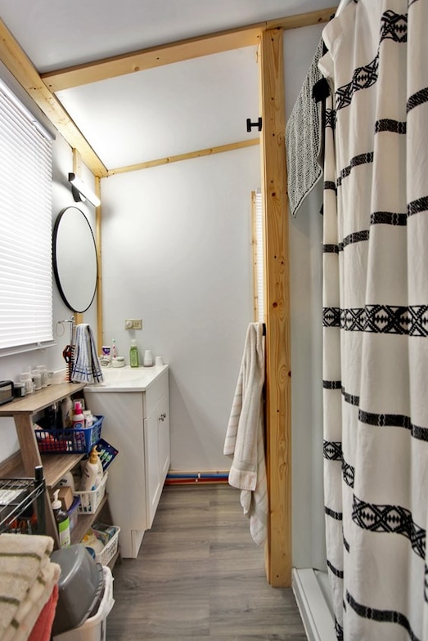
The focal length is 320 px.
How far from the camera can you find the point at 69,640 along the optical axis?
0.94m

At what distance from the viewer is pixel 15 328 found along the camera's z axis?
4.50 feet

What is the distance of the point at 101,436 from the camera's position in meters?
1.66

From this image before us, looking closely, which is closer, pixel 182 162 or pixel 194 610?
pixel 194 610

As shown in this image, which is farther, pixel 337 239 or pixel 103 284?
pixel 103 284

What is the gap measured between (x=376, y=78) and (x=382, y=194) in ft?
1.10

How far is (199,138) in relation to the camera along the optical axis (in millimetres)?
2202

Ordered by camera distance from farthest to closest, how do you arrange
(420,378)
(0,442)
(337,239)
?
(0,442) > (337,239) > (420,378)

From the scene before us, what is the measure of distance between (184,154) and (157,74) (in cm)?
81

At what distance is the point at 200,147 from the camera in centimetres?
233

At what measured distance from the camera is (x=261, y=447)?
1.47 metres

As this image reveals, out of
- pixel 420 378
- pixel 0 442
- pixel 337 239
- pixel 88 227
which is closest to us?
pixel 420 378

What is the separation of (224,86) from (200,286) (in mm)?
1254

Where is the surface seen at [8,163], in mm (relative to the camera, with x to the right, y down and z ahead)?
(-875, -670, 1329)

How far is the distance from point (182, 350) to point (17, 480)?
1.60m

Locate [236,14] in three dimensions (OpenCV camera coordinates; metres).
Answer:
(0.09, -1.27, 1.30)

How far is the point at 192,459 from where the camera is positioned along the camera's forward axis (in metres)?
2.42

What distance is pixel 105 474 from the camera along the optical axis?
157 centimetres

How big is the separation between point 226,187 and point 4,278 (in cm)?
170

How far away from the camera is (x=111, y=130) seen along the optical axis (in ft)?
6.35

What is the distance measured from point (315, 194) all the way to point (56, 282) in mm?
1428

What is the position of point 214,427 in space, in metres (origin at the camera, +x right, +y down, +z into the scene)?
(0.00, 0.82, 2.43)

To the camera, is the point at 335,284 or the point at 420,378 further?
the point at 335,284
